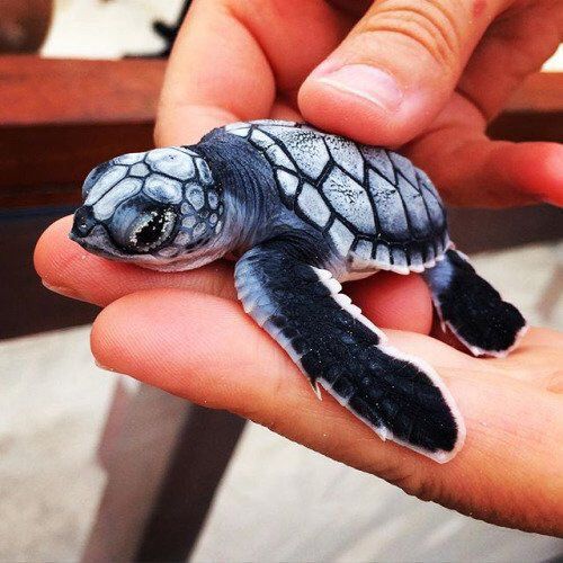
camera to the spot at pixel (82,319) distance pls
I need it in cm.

The distance between the lens and the spot at pixel (82,319) is 21.1 cm.

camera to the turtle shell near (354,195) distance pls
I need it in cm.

The distance between the lens and the turtle shell near (354,195) is 16.5 cm.

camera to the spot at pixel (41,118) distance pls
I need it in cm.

The distance between the lens and the spot at pixel (41,118) is 18.8 cm.

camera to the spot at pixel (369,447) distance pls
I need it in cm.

The distance between the lens and the spot at pixel (369,447) is 14.0 cm.

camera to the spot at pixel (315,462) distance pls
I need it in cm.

The distance between the lens and the spot at pixel (315,462) is 21.4 cm.

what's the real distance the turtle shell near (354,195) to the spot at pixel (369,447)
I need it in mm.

Measured point to point, the turtle shell near (354,195) and the spot at pixel (369,447) are 46 mm apart.

